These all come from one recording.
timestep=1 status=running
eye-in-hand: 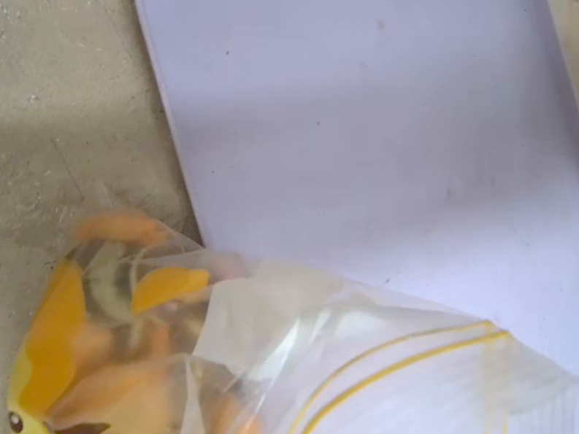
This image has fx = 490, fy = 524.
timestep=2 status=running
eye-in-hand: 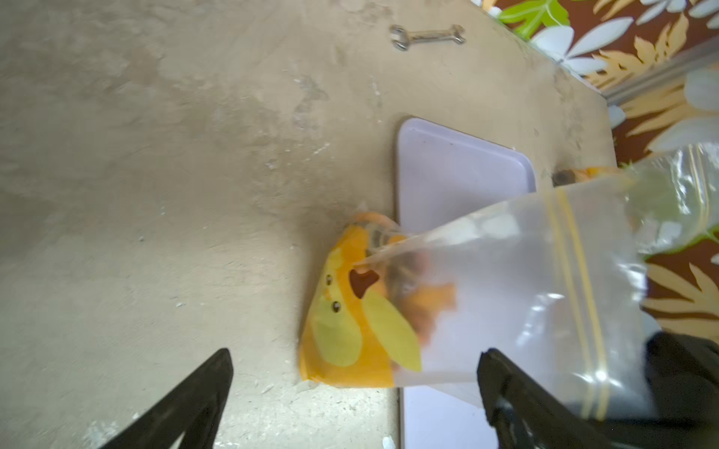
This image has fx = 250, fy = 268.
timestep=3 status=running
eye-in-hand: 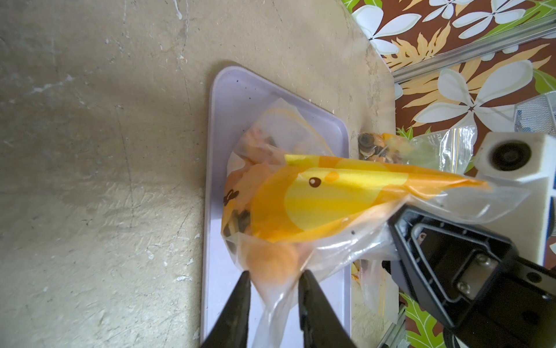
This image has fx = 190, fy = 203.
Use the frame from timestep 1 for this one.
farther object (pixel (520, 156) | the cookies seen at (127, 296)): Pixel (520, 156).
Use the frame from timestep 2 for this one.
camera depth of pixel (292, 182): 240mm.
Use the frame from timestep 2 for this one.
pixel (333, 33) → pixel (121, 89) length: 208mm.
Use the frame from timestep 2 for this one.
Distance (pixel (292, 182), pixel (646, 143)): 871mm.
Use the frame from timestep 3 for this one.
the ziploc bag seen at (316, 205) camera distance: 106mm.
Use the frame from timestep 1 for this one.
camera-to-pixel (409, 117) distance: 301mm.
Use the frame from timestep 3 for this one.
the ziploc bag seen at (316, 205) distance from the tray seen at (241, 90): 151mm.
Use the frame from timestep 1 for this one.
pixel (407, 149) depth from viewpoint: 297mm.
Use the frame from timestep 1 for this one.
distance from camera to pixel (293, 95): 278mm.
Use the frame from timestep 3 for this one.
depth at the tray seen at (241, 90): 206mm.
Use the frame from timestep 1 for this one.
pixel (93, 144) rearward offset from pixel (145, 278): 59mm.
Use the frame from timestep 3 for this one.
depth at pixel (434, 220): 122mm.
